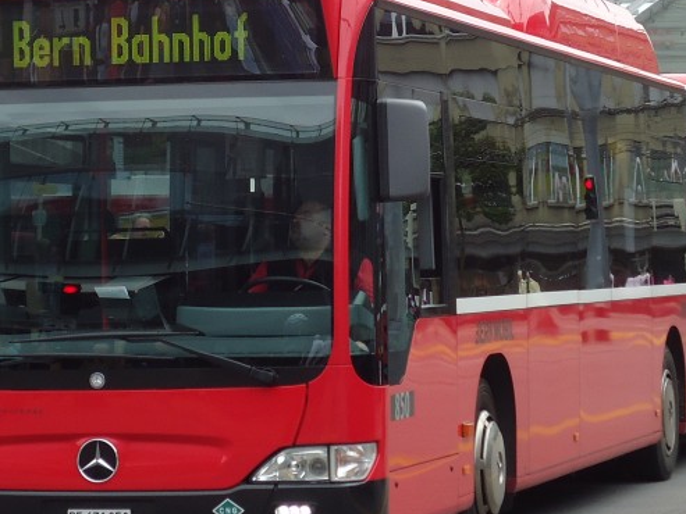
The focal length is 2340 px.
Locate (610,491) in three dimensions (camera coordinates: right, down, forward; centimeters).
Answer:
(179, 157, 1587)

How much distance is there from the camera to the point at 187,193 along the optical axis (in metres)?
10.2

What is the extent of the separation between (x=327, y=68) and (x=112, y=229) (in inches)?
46.8

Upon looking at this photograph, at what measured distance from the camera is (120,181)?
404 inches

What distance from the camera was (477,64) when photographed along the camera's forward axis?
12.1 m

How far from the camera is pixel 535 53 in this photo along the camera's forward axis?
13.3m

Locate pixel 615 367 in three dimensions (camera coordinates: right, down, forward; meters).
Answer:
(1.72, 0.70, 14.85)

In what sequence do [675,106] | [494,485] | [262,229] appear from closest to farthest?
[262,229] < [494,485] < [675,106]

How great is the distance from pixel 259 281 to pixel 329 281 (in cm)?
30

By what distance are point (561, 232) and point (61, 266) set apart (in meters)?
4.19

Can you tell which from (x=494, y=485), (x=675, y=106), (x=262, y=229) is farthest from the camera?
(x=675, y=106)

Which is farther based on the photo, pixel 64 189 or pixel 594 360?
pixel 594 360

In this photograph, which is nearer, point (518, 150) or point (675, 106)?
point (518, 150)

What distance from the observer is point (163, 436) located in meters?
10.2

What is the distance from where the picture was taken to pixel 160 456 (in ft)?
33.4

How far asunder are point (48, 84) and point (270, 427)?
191 centimetres

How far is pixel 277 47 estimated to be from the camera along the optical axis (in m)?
10.4

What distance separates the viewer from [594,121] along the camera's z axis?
14.7 metres

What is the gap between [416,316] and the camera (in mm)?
10722

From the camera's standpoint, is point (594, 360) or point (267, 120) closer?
point (267, 120)

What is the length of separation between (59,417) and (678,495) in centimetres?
626

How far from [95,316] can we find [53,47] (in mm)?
1310

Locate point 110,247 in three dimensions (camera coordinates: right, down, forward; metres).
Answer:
(-1.02, -0.04, 10.19)
